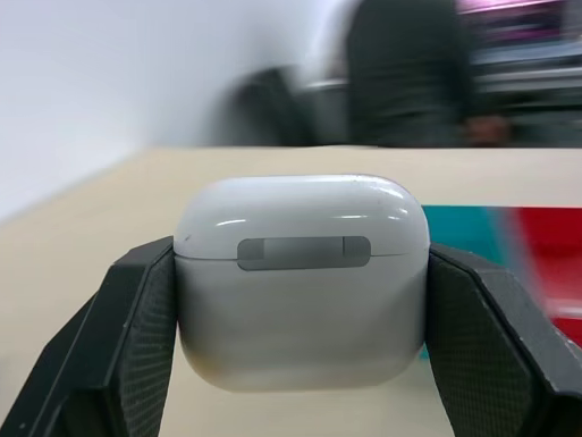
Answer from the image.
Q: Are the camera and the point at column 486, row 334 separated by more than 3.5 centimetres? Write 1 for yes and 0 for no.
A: 1
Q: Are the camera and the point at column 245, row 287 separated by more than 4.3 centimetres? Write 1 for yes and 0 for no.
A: 1
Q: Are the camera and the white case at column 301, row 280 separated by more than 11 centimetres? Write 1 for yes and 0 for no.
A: 0
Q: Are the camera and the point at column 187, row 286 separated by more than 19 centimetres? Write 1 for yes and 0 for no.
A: 0
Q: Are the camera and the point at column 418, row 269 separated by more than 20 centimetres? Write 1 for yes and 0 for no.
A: 0
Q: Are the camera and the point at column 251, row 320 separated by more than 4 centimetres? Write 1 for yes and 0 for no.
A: 1
